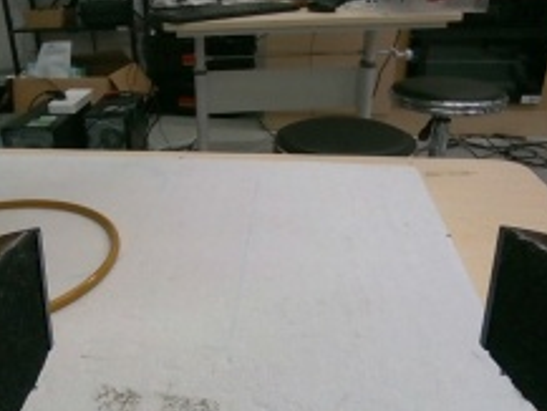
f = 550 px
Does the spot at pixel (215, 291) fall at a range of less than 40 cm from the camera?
Yes.
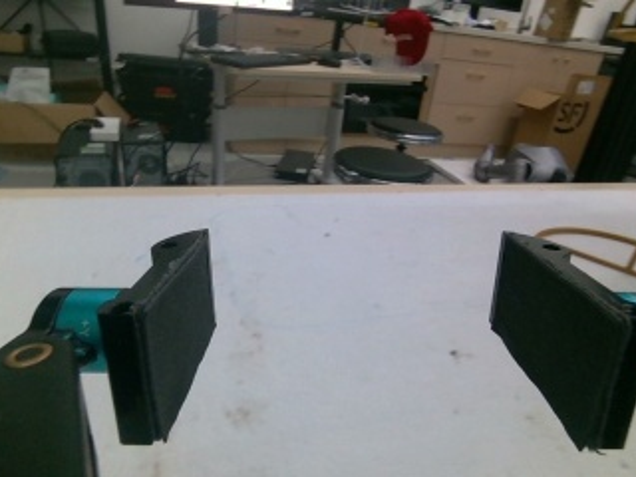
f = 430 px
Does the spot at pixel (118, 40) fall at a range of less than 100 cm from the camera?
No.
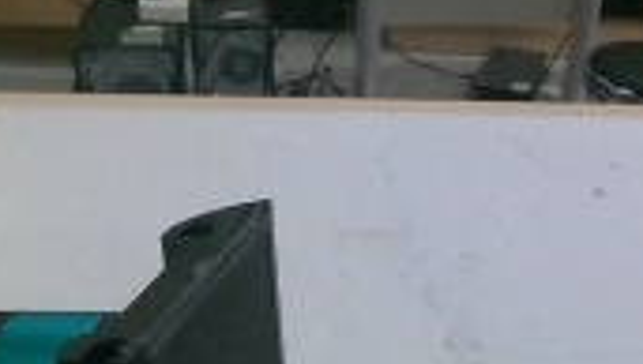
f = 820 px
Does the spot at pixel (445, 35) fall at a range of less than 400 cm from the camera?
Yes.
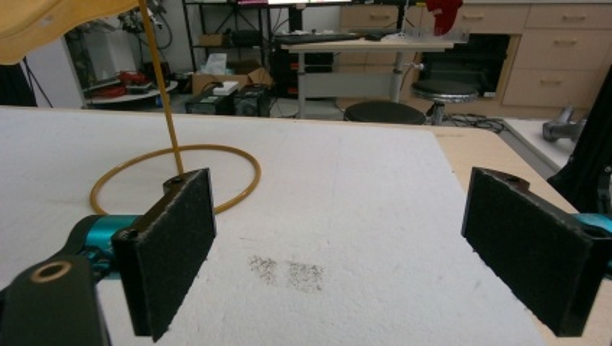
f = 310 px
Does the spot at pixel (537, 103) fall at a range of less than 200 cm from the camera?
No.
